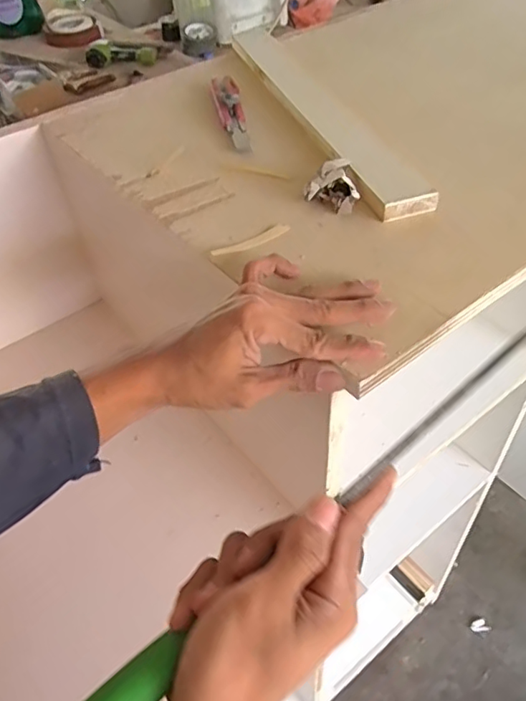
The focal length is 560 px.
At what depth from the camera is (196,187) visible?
20.88 inches

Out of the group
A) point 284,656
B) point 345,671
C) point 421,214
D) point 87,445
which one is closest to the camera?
point 284,656

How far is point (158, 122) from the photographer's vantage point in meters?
0.589

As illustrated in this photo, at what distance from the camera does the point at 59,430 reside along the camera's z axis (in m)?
0.335

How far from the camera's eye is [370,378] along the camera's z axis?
1.202ft

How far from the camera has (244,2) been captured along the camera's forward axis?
1.718 meters

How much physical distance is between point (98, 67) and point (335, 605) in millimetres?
1601

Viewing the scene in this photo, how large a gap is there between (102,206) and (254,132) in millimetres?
245

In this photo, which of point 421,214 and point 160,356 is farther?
point 421,214

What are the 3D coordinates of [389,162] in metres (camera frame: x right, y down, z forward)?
(0.123, -0.182, 0.539)

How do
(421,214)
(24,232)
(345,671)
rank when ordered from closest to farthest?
(421,214)
(24,232)
(345,671)

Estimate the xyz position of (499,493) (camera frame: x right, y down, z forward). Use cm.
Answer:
(64.0, 38.6, 150.2)

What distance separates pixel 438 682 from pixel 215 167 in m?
1.227

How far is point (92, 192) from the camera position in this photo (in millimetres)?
707

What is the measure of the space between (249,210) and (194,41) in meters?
1.475

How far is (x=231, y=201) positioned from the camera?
0.510 meters

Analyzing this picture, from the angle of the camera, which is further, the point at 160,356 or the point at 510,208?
the point at 510,208

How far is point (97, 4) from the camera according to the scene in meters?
2.188

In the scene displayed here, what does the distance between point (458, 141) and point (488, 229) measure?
15.6 cm

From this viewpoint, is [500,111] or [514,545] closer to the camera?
[500,111]

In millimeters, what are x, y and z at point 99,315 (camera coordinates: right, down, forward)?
(-250, -54, 854)

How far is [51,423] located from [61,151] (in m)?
0.428

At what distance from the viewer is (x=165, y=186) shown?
1.759 feet
